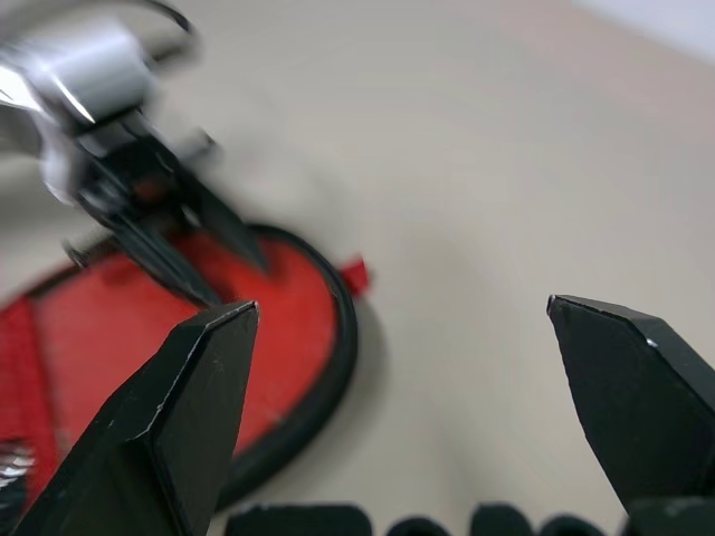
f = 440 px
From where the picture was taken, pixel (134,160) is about 229 mm away.
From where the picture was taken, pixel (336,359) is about 221 mm away.
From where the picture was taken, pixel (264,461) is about 195 mm away.
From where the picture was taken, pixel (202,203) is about 246 mm away.
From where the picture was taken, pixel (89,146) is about 221 mm away.
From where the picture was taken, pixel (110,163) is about 223 mm away.
